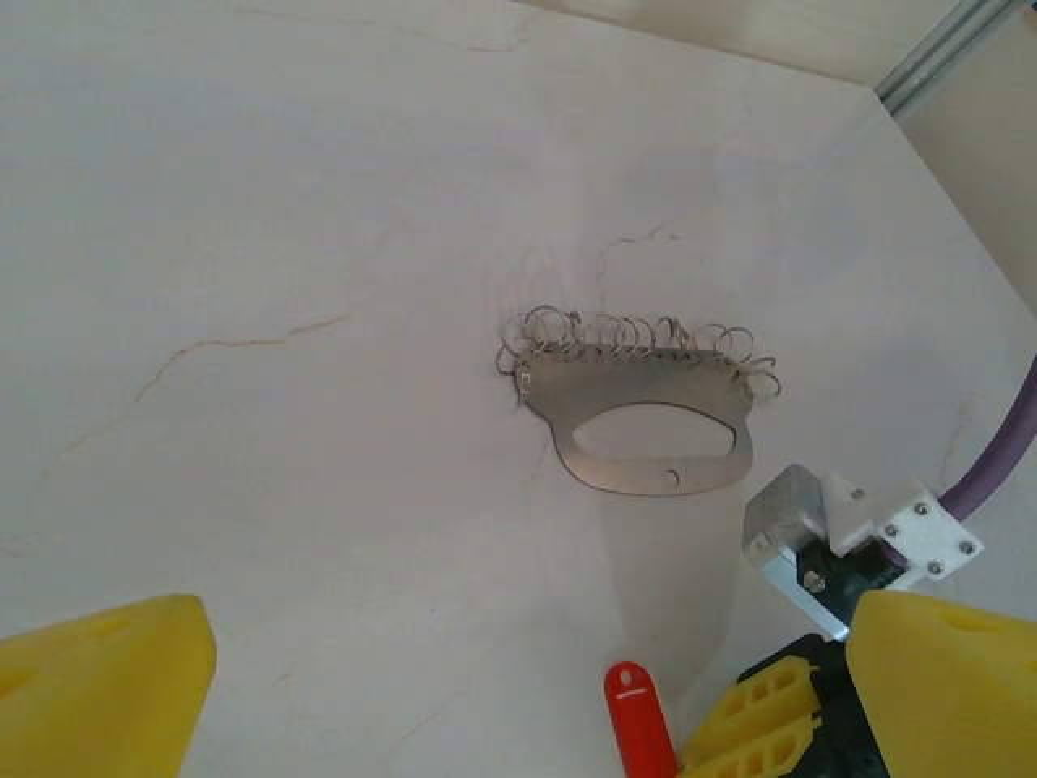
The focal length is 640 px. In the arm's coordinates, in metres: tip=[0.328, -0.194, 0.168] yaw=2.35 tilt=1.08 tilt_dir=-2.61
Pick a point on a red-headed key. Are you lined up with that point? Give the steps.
Red-headed key: pixel (642, 738)
Where the gripper would land if lowered straight down: (340, 723)
Error right in the picture ≈ 0.115 m
Error up in the picture ≈ -0.002 m
Picture right, in the arm's axes = (cos(yaw), sin(yaw)) = (cos(2.35), sin(2.35)) = (-0.703, 0.711)
Picture up, in the arm's axes = (-sin(yaw), cos(yaw)) = (-0.711, -0.703)
Move = error right · picture right + error up · picture up = 0.115 · (-0.703, 0.711) + (-0.002) · (-0.711, -0.703) = (-0.079, 0.083) m
Goal = tip + move = (0.328, -0.194) + (-0.079, 0.083) = (0.249, -0.111) m
Distance to move = √((-0.079)² + 0.083²) = 0.115 m
Lined up (within 0.02 m)? 0.115 ≥ 0.02, so no
